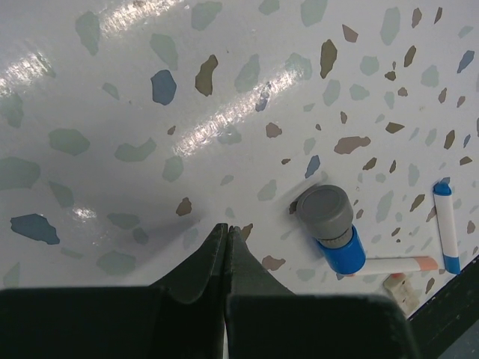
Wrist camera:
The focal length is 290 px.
sensor-to-blue marker located at 443,194 distance (cm): 25
the grey cap measured width (cm): 3
